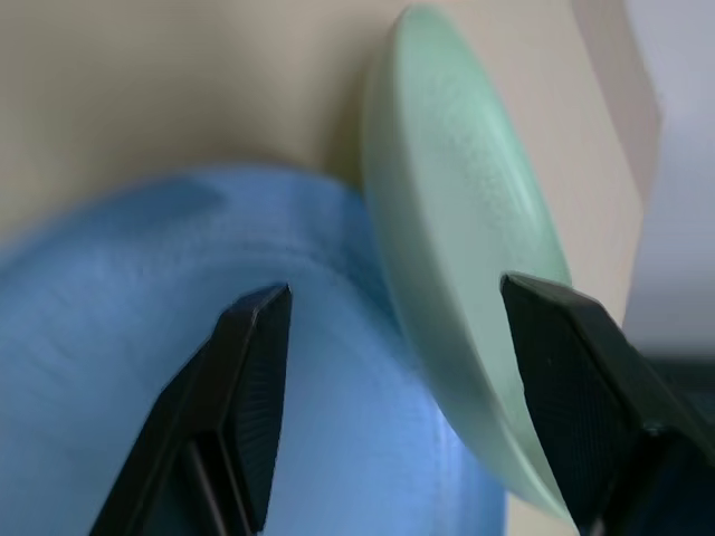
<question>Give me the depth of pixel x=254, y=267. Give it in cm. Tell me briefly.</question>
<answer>It's about 13.7 cm away.</answer>
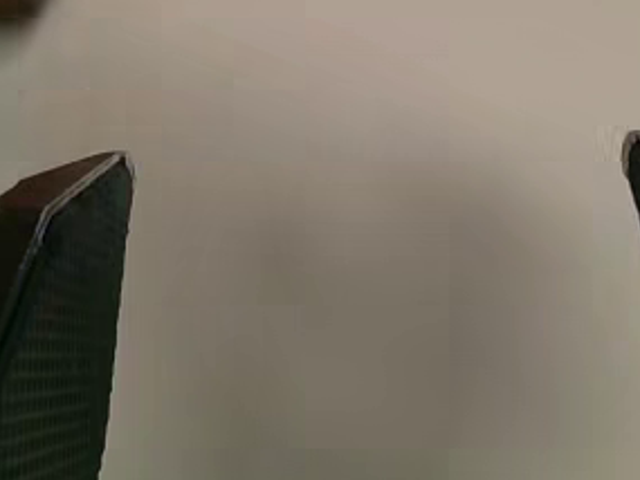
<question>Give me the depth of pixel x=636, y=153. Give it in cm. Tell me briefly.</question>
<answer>It's about 10.2 cm away.</answer>
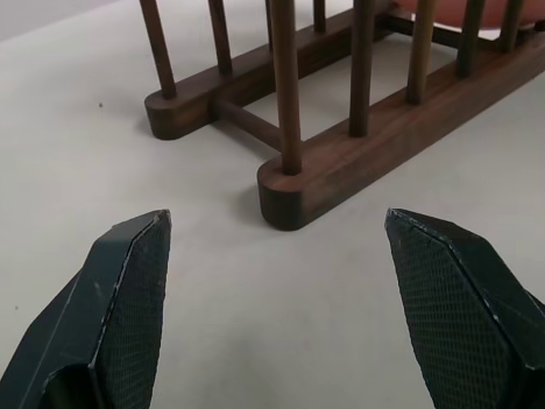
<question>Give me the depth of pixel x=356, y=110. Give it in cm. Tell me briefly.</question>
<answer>It's about 19.0 cm away.</answer>
